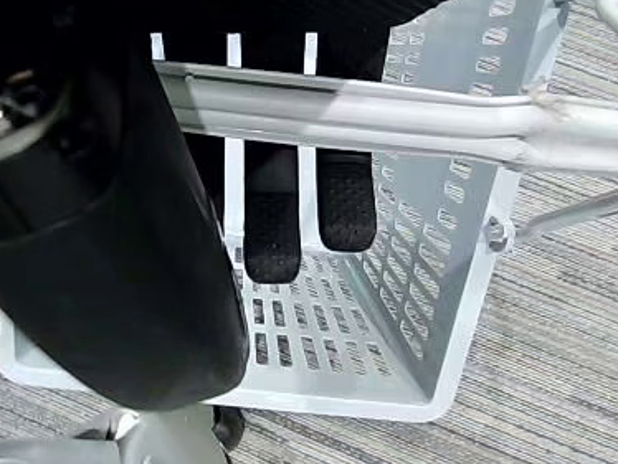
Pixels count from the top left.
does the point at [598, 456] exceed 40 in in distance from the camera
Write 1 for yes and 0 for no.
0
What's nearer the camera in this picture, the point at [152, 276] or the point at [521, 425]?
The point at [152, 276] is nearer the lens.
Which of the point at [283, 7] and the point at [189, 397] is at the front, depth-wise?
The point at [283, 7] is in front.
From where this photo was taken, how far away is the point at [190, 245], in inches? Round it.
3 in, roughly.
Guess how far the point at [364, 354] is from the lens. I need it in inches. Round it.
About 13 in from the camera.
